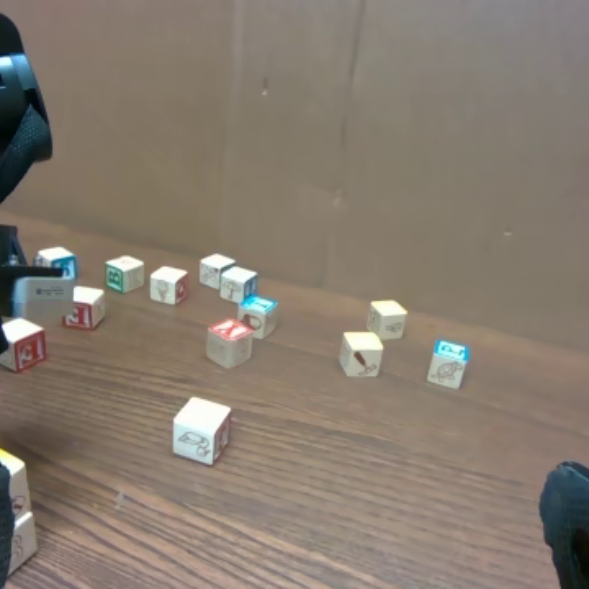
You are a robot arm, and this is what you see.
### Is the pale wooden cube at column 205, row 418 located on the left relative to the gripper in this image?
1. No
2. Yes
2

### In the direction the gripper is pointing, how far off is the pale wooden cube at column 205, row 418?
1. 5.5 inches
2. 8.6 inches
2

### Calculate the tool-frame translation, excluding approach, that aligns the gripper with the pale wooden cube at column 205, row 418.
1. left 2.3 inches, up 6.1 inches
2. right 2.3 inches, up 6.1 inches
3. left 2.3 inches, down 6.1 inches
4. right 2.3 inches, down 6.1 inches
3

